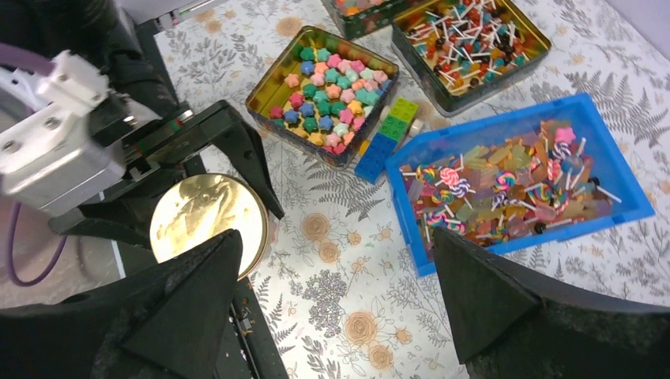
- I need to know: is the square tin @ (x=265, y=87) nearer the camera than the blue bin @ (x=404, y=221) is?
= No.
- Could you figure out which of the candies @ (x=506, y=189) and point (x=132, y=154) is farther away?
= candies @ (x=506, y=189)
- Let me know the depth of point (x=461, y=317). Answer in mm. Roughly is fine. Leave out the unit.
= 114
- Let me check the distance from the blue bin @ (x=404, y=221) to the candies @ (x=506, y=189). Answer in mm. Roughly is fine. Leave out the unit.
= 133
- Relative to the camera, is point (x=197, y=296) farther off than point (x=397, y=178)?
= No.
